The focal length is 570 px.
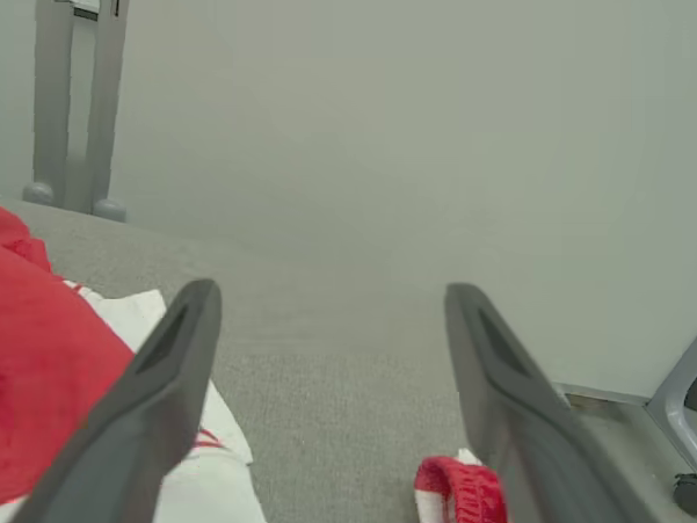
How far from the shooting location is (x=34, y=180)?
2.261ft

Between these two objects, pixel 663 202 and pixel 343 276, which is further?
pixel 663 202

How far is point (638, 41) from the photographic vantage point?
66.9 cm

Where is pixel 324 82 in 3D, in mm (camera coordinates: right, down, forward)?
(-30, -208, 661)

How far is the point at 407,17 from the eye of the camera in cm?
63.1

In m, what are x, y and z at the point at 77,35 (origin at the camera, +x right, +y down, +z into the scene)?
(-0.303, -0.253, 0.608)

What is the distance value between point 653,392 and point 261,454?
3.036 ft

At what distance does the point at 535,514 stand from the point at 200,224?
708mm

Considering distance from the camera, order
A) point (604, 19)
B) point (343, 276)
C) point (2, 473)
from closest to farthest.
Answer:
point (2, 473), point (343, 276), point (604, 19)

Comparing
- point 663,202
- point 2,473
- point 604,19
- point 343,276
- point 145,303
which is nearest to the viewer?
point 2,473

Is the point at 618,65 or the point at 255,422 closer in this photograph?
the point at 255,422

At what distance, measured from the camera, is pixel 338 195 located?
73.7 cm

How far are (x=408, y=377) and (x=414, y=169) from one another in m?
0.404

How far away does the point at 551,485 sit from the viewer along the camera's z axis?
0.071m

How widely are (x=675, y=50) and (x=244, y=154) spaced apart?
524 mm

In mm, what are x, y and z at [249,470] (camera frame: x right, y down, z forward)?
(-47, 100, 271)

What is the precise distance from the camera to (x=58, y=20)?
593 mm

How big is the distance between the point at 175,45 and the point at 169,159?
138mm

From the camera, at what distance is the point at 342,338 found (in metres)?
0.391

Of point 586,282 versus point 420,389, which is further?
point 586,282

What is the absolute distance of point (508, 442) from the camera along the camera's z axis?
79 mm

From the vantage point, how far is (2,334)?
0.792 ft

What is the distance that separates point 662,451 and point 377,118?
0.850 m
